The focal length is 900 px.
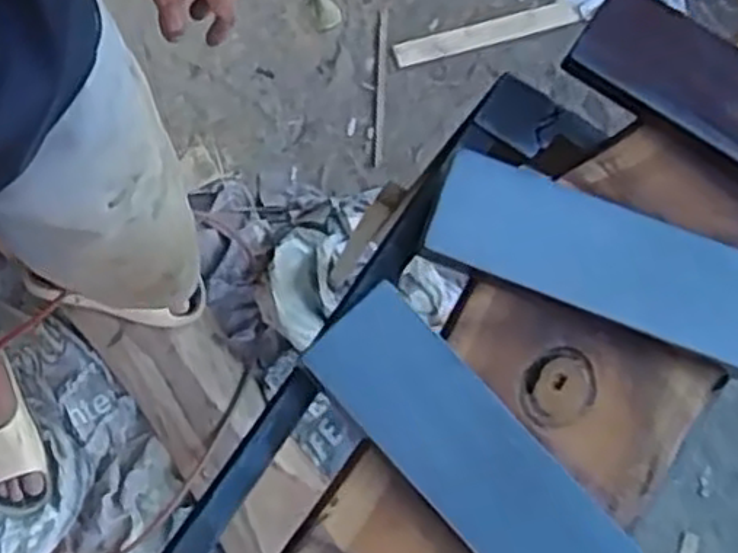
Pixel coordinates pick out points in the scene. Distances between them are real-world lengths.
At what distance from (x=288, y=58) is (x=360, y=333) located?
1013 mm

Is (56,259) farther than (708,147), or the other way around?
(56,259)

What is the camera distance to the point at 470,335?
2.073 ft

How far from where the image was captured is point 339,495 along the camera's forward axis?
58.7 centimetres

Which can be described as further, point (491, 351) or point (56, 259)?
point (56, 259)

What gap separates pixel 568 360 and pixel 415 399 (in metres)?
0.118

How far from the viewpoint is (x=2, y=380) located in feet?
4.041

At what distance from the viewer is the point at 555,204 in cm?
66.3

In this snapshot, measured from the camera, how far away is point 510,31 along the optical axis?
164.4cm

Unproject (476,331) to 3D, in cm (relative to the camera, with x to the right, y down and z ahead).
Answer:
(6.9, 3.8, 63.3)

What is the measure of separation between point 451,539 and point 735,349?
227 millimetres

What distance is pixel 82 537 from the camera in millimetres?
1232

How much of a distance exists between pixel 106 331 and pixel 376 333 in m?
0.799

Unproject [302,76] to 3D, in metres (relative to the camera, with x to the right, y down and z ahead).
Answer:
(-0.120, -0.332, 1.519)

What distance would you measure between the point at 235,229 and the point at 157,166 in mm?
710

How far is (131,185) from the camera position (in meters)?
0.675

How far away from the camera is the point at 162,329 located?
129.8 centimetres

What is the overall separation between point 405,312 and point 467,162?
0.390 ft

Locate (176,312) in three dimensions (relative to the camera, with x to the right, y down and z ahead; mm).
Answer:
(-288, 53, 1301)

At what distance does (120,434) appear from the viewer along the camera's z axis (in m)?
1.287
